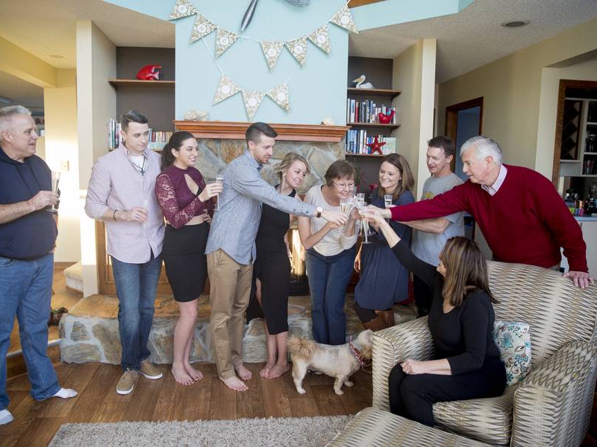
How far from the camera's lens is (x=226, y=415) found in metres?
2.33

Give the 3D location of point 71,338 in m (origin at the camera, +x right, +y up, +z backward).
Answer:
(-1.46, -0.74, -2.91)

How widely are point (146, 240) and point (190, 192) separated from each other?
351 mm

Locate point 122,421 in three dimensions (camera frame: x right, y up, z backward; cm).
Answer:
(-86, -97, -224)

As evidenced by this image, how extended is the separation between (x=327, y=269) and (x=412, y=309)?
1.01 meters

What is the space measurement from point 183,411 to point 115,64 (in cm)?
372

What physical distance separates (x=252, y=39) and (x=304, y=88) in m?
0.63

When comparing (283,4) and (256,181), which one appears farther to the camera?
(283,4)

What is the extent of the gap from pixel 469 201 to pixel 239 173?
117 centimetres

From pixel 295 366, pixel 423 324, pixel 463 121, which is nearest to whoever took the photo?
pixel 423 324

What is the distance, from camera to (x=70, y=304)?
4.19 m

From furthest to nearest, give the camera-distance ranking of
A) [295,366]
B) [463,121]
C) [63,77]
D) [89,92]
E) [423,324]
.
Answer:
1. [463,121]
2. [63,77]
3. [89,92]
4. [295,366]
5. [423,324]

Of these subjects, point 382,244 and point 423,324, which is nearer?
point 423,324

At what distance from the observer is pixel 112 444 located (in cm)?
203

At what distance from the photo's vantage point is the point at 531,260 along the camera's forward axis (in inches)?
88.0

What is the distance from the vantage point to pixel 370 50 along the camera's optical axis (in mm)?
4842

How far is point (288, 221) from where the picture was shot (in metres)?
2.61

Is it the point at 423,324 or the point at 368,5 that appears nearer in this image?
the point at 423,324

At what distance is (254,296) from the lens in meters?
2.96

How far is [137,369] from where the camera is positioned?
2.65 meters

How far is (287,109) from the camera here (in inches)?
164

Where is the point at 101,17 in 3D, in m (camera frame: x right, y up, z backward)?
(-1.65, 1.73, -3.82)

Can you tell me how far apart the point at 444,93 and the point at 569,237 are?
480 centimetres
